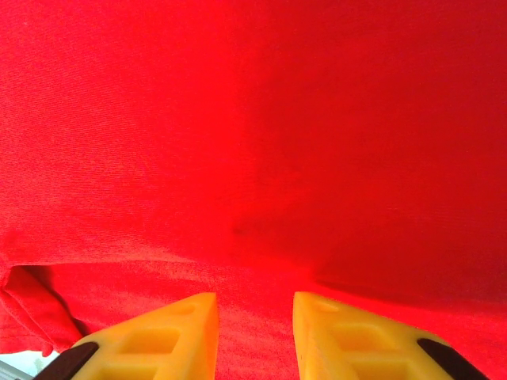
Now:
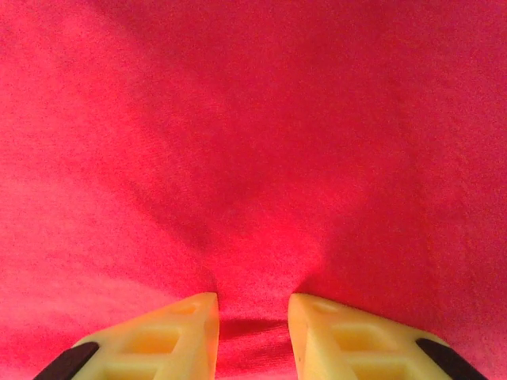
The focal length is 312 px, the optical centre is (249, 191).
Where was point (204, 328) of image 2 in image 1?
on the gripper
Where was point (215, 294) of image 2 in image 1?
moved
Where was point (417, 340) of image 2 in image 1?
on the gripper
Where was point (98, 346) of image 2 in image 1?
on the gripper
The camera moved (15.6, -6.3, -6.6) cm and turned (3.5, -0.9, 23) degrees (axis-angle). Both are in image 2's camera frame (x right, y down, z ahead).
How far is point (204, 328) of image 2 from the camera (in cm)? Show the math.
Match in image 1: it moves with the camera, so can't triangulate
Estimated depth ≈ 7.1 cm
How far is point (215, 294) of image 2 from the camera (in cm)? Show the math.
Match in image 1: it moved, so can't triangulate
Estimated depth ≈ 8.7 cm
